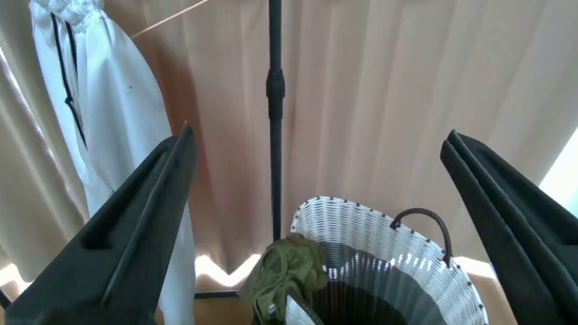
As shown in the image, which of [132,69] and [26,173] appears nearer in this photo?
[132,69]

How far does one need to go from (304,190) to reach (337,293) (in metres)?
0.338

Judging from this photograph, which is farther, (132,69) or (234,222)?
(234,222)

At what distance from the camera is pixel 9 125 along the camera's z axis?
80.3 centimetres

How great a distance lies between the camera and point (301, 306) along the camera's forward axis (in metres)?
0.635

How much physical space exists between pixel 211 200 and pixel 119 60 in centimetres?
70.0

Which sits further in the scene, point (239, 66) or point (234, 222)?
point (234, 222)

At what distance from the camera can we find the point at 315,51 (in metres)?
0.774

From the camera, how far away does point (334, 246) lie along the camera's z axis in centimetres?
100.5

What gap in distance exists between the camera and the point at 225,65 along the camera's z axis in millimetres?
812

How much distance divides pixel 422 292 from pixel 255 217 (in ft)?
1.763

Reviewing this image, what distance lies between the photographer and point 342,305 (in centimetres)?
106.6

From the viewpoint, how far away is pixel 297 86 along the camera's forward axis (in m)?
0.836

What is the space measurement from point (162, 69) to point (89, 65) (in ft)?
1.281

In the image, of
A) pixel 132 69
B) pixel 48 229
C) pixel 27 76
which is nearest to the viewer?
pixel 132 69

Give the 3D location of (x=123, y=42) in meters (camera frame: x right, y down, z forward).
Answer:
(-0.207, -0.150, 0.426)

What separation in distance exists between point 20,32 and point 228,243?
80.7 cm

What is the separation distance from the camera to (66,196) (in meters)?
0.980

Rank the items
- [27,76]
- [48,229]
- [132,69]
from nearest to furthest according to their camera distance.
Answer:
[132,69]
[27,76]
[48,229]

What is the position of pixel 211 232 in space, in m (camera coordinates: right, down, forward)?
(-0.257, 0.235, 1.151)

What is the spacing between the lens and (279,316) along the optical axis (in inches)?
29.78

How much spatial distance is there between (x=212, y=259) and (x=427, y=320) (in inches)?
28.93

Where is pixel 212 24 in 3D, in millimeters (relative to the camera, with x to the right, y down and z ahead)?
(-168, -305, 752)
